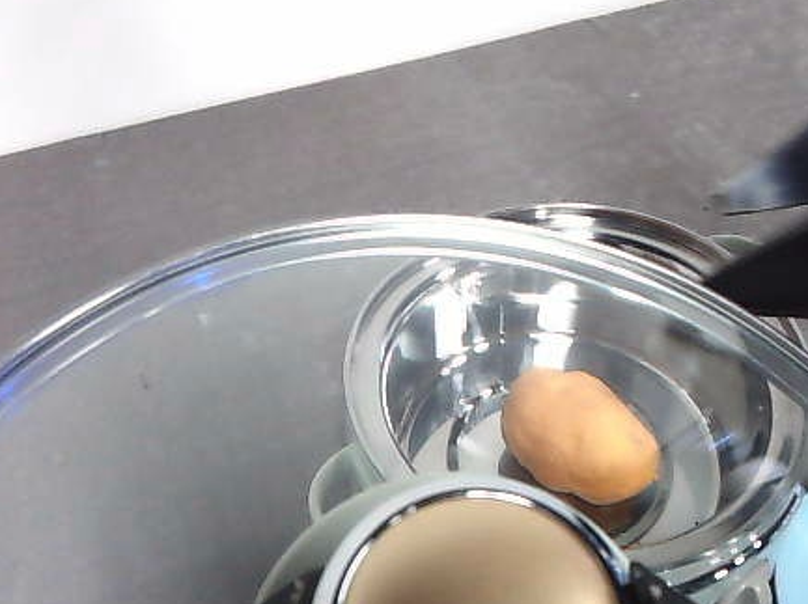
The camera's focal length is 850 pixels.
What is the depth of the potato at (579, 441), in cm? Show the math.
Actual size ≈ 9.0 cm
Opposite edges: (517, 379), (633, 495)
Apparent size = √((633 − 517)² + (495 − 379)²) = 164 px
Distance from the camera = focal length × actual size / apparent size = 850 × 9.0 / 164 = 46.6 cm
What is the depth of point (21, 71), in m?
0.690
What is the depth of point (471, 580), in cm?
10.8
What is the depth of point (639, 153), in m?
0.748
